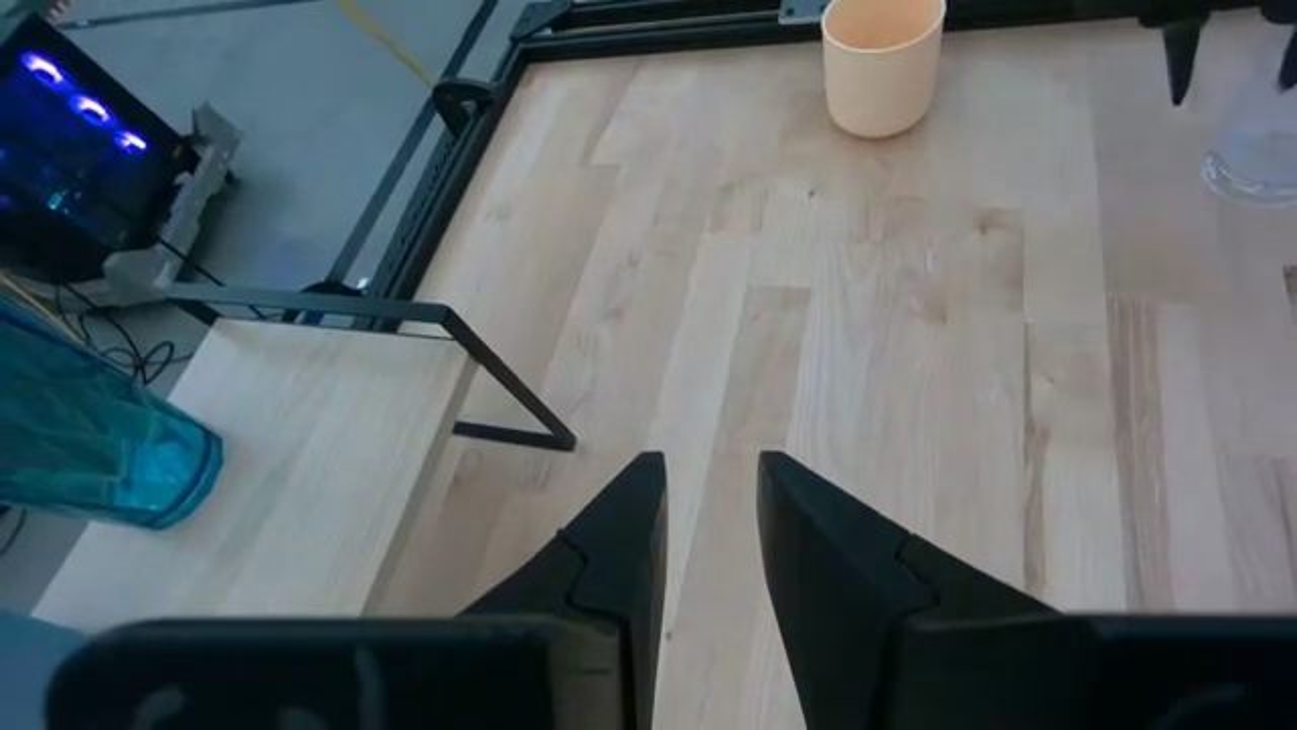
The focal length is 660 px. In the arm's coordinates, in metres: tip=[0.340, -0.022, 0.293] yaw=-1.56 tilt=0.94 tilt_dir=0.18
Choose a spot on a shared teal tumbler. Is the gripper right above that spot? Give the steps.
Shared teal tumbler: at (110, 457)
Spot straight below the gripper: (794, 694)
Error right in the image ≈ -0.296 m
Error up in the image ≈ 0.085 m
Image right, in the arm's axes = (cos(yaw), sin(yaw)) = (cos(-1.56), sin(-1.56)) = (0.011, -1.000)
Image up, in the arm's axes = (-sin(yaw), cos(yaw)) = (1.000, 0.011)
Move = error right × image right + error up × image up = -0.296 × (0.011, -1.000) + 0.085 × (1.000, 0.011) = (0.082, 0.297) m
New position = tip + move = (0.340, -0.022) + (0.082, 0.297) = (0.422, 0.275) m
Distance to move = √(0.082² + 0.297²) = 0.308 m
Lined up (within 0.02 m)? 0.308 ≥ 0.02, so no
